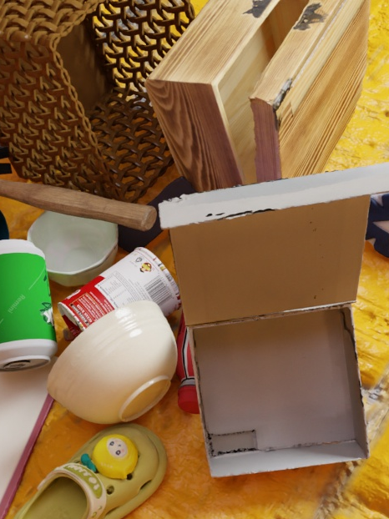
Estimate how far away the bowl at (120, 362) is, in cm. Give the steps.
Edge pixels: (57, 402), (163, 314)
Actual span: about 14.7 cm
Span in pixels = sqrt((163 - 57)^2 + (402 - 314)^2) = 138 px
Focal length: about 770 px
Distance from the camera = focal length * actual span / span in pixels = 770 * 14.7 / 138 = 82.0 cm
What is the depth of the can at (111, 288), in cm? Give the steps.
Edge pixels: (57, 307), (174, 279)
Actual span: about 13.9 cm
Span in pixels = sqrt((174 - 57)^2 + (307 - 279)^2) = 120 px
Distance from the camera = focal length * actual span / span in pixels = 770 * 13.9 / 120 = 89.2 cm
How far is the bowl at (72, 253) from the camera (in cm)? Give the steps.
Edge pixels: (27, 238), (118, 238)
Actual span: about 11.5 cm
Span in pixels = 118 - 27 = 91 px
Distance from the camera = focal length * actual span / span in pixels = 770 * 11.5 / 91 = 97.3 cm
